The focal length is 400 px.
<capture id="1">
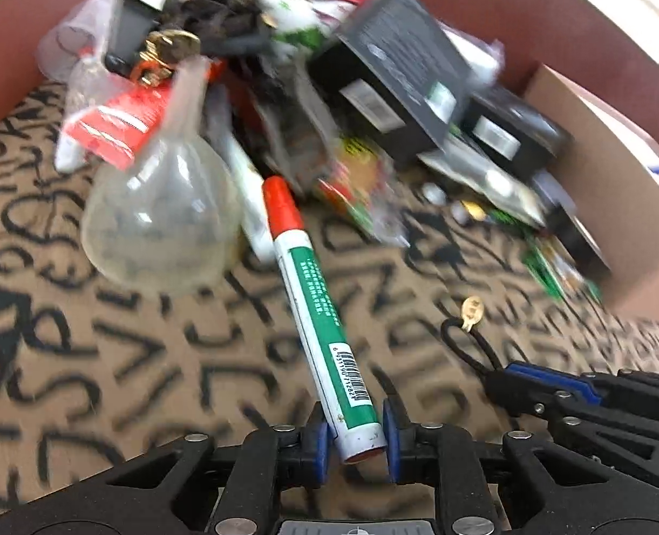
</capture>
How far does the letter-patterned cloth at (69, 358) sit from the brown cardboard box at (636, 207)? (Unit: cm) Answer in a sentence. The brown cardboard box at (636, 207) and the letter-patterned cloth at (69, 358) are 42.0 cm apart.
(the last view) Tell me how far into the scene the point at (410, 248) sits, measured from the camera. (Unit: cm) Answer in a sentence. The point at (410, 248) lies at roughly 26.1 cm from the camera.
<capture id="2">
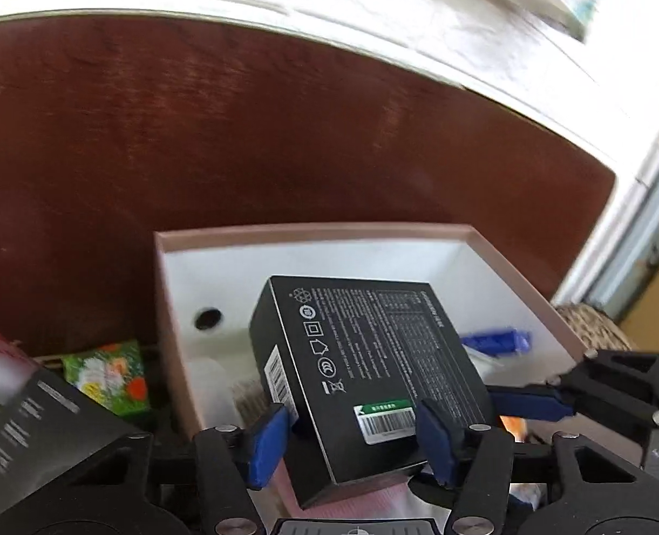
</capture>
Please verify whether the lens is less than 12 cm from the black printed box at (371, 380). nope
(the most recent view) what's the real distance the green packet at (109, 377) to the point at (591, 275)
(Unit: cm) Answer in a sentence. Taking depth into account, the green packet at (109, 377) and the point at (591, 275) are 82.9 cm apart.
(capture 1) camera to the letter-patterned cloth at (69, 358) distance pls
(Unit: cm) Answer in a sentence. The distance between the lens and the letter-patterned cloth at (69, 358) is 14.3 cm.
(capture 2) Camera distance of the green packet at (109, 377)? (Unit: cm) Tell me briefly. The depth of the green packet at (109, 377) is 23.9 cm.
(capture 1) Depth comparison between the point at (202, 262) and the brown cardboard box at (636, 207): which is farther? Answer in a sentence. Out of the point at (202, 262) and the brown cardboard box at (636, 207), the one further from the camera is the brown cardboard box at (636, 207).
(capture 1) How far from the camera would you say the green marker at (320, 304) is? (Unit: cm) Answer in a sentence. The estimated depth of the green marker at (320, 304) from the camera is 14.9 cm.
